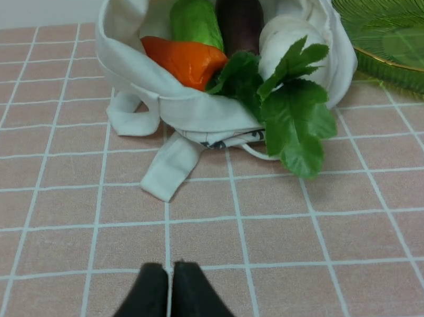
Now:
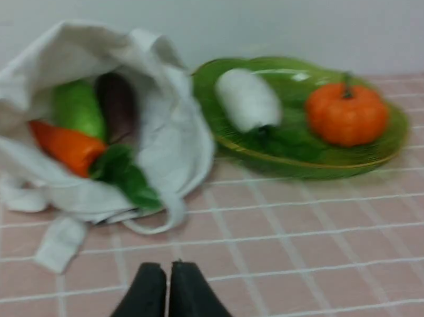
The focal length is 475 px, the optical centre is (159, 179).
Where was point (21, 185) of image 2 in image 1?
[133, 110]
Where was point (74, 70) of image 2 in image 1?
out of view
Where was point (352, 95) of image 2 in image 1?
out of view
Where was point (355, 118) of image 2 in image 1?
out of view
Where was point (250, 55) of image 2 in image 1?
out of view
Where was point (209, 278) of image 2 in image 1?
[346, 215]
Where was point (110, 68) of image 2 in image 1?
out of view
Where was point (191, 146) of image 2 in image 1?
[327, 61]
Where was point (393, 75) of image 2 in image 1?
out of view
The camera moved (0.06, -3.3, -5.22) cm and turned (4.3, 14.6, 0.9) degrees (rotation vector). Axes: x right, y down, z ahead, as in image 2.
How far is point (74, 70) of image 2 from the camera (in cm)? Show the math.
In image 1: out of view, so can't triangulate
Depth ~ 46.1 cm
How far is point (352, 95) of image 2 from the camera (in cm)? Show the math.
In image 1: out of view, so can't triangulate
Depth ~ 50.4 cm
